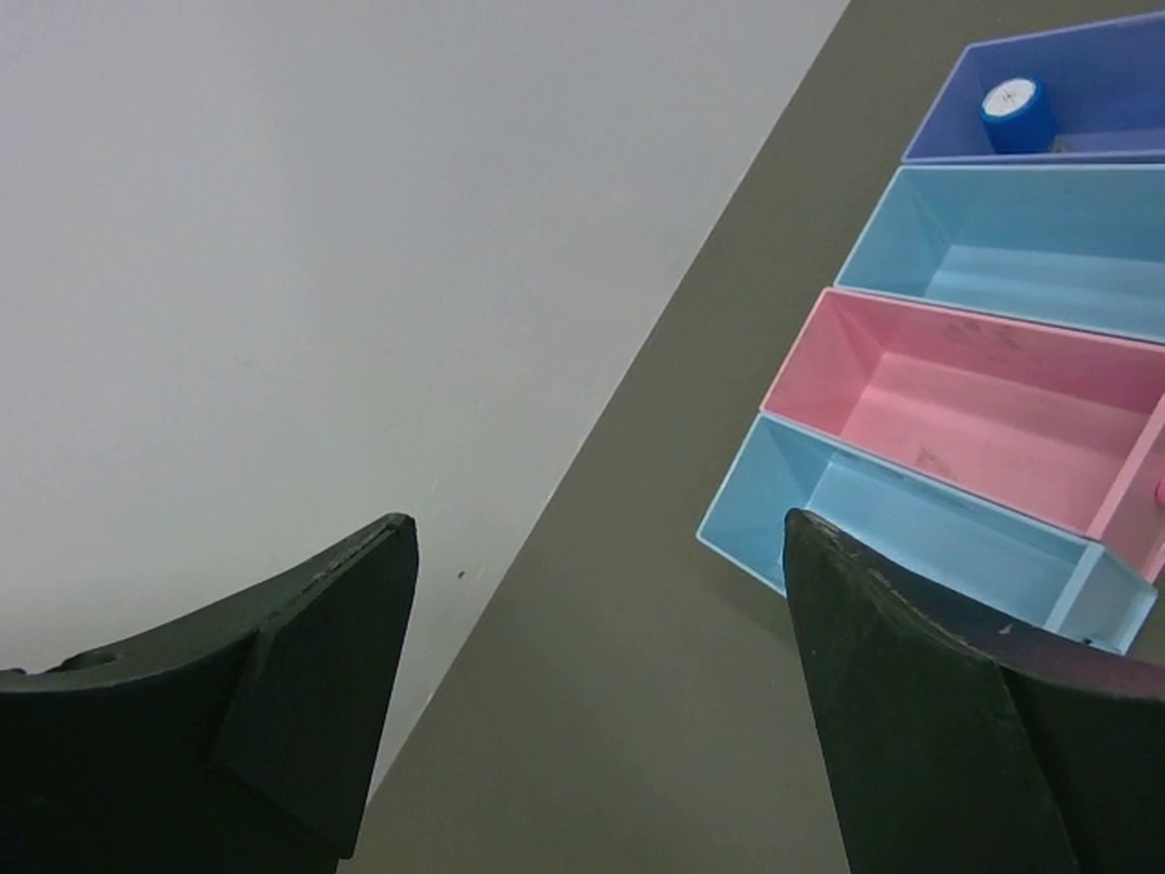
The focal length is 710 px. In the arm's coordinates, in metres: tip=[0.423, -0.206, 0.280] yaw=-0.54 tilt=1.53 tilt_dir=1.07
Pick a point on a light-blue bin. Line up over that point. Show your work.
Light-blue bin: at (1049, 578)
Where the gripper would land: (1039, 744)
Offset right in the picture ~ 0.027 m
Offset up in the picture ~ 0.063 m
Picture right, in the arm's axes = (cos(yaw), sin(yaw)) = (cos(-0.54), sin(-0.54)) = (0.858, -0.514)
Picture up, in the arm's axes = (-sin(yaw), cos(yaw)) = (0.514, 0.858)
Move = offset right * picture right + offset up * picture up = 0.027 * (0.858, -0.514) + 0.063 * (0.514, 0.858) = (0.056, 0.040) m
New position = tip + move = (0.423, -0.206) + (0.056, 0.040) = (0.479, -0.166) m
Length of the move = sqrt(0.056**2 + 0.040**2) = 0.069 m
Lined up before the move (within 0.02 m)? 0.069 >= 0.02, so no
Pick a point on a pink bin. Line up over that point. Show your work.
Pink bin: at (1038, 417)
Where the gripper would land: (1039, 744)
Offset right in the picture ~ 0.050 m
Offset up in the picture ~ 0.138 m
Picture right, in the arm's axes = (cos(yaw), sin(yaw)) = (cos(-0.54), sin(-0.54)) = (0.858, -0.514)
Picture up, in the arm's axes = (-sin(yaw), cos(yaw)) = (0.514, 0.858)
Move = offset right * picture right + offset up * picture up = 0.050 * (0.858, -0.514) + 0.138 * (0.514, 0.858) = (0.114, 0.093) m
New position = tip + move = (0.423, -0.206) + (0.114, 0.093) = (0.537, -0.113) m
Length of the move = sqrt(0.114**2 + 0.093**2) = 0.147 m
Lined up before the move (within 0.02 m)? 0.147 >= 0.02, so no
